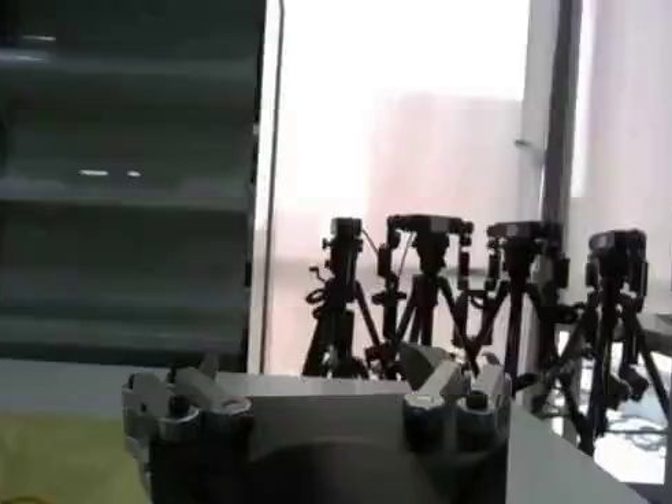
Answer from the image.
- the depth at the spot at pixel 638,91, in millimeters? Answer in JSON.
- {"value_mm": 1831}
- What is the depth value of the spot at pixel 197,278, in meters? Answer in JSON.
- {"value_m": 1.478}
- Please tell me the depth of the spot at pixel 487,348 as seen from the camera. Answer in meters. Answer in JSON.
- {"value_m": 1.509}
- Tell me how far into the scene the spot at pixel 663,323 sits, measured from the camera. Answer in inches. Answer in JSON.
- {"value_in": 59.4}
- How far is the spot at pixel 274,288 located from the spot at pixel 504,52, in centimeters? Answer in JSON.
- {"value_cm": 123.7}
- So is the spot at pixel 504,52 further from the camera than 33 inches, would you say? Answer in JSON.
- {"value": true}
